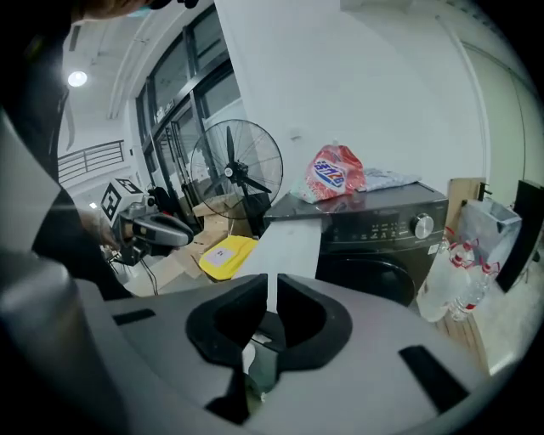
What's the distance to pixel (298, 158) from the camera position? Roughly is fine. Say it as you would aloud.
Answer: one hundred one centimetres
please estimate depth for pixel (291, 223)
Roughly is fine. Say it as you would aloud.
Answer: forty-one centimetres
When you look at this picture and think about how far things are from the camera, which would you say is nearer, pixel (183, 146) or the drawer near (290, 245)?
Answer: the drawer near (290, 245)
